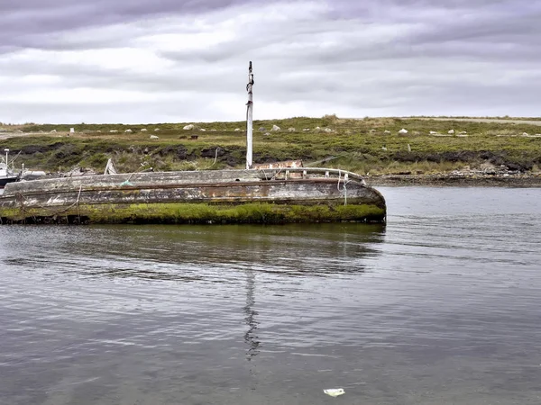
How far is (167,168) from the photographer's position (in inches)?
2434

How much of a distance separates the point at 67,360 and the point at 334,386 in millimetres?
3761

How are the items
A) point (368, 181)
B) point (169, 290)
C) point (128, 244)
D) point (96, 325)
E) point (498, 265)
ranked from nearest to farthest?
point (96, 325) → point (169, 290) → point (498, 265) → point (128, 244) → point (368, 181)

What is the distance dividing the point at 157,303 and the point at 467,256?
9.33m

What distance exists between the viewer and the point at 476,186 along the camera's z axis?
181 ft

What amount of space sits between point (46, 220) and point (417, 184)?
3676 centimetres

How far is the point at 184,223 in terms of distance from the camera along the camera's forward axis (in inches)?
1062

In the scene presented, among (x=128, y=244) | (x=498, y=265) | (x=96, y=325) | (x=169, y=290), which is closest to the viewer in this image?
(x=96, y=325)

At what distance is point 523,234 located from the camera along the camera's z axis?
23141mm

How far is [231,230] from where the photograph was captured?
24422 mm

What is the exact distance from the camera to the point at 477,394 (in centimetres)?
788

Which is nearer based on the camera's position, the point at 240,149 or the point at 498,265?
the point at 498,265

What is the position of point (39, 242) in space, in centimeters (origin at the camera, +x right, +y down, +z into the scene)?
(-770, 134, 2191)

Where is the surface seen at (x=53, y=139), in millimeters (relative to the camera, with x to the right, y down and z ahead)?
(-26108, -7653, 79188)

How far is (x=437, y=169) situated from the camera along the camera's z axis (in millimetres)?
65875

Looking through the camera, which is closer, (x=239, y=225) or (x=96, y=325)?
(x=96, y=325)

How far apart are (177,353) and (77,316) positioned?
9.56ft

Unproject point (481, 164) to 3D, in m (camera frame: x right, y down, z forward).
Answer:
(21.13, -3.85, 66.00)

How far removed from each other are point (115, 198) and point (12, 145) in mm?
55177

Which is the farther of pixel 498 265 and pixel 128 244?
pixel 128 244

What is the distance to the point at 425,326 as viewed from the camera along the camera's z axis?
1067 centimetres

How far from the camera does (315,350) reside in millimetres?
9430

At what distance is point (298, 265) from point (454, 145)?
60.2 meters
